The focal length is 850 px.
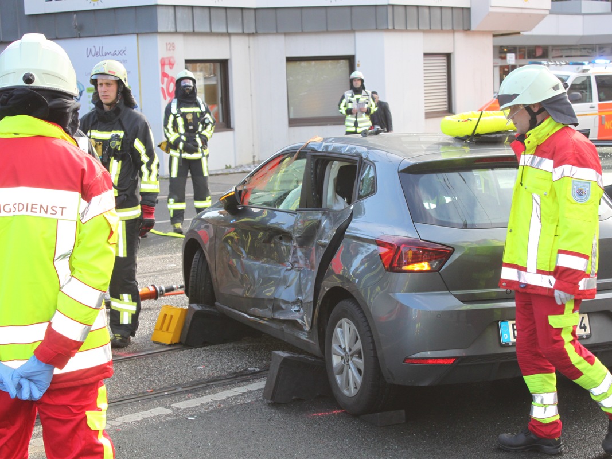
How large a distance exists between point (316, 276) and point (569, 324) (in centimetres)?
150

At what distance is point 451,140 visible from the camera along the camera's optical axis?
504 cm

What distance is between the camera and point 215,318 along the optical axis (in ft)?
20.3

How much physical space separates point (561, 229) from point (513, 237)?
10.6 inches

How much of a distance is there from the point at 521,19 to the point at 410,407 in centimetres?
2017

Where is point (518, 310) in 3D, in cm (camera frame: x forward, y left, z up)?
(404, -102, -39)

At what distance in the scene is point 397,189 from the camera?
447 cm

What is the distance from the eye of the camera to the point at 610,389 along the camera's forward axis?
13.0ft

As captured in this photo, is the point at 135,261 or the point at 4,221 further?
the point at 135,261

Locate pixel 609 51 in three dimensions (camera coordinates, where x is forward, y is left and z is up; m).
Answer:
(39.55, -14.27, 8.34)

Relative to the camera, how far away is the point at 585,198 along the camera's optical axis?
3.77m

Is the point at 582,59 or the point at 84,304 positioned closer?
the point at 84,304

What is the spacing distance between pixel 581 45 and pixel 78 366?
38989 millimetres

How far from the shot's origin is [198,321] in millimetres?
6146

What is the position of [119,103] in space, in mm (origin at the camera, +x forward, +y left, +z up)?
(6196, 1362, 920)

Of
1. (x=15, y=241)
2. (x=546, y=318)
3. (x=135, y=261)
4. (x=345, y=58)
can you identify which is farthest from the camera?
(x=345, y=58)

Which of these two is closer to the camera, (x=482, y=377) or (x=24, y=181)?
(x=24, y=181)

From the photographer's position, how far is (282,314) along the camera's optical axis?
522 centimetres

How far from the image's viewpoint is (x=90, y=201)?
2884mm

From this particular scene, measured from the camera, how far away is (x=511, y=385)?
16.9ft

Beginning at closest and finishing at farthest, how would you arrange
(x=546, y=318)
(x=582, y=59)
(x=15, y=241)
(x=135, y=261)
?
(x=15, y=241), (x=546, y=318), (x=135, y=261), (x=582, y=59)

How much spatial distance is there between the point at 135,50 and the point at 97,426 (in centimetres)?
1582

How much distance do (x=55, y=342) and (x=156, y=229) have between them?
352 inches
